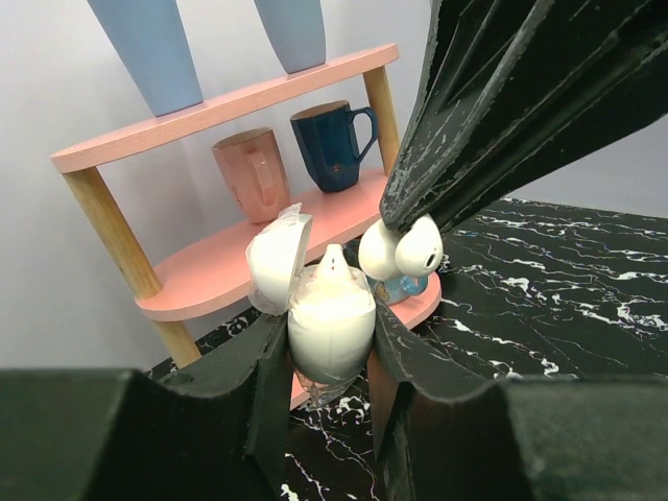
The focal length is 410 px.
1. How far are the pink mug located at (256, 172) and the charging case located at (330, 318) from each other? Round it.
Roughly 42 cm in a straight line.
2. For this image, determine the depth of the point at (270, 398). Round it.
8 cm.
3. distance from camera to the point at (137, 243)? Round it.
Maybe 43 cm.
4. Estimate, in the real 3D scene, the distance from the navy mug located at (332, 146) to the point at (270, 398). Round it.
It's about 49 cm.
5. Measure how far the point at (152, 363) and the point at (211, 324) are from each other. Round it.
Straight line: 11 cm.
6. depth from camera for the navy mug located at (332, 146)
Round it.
About 54 cm from the camera.
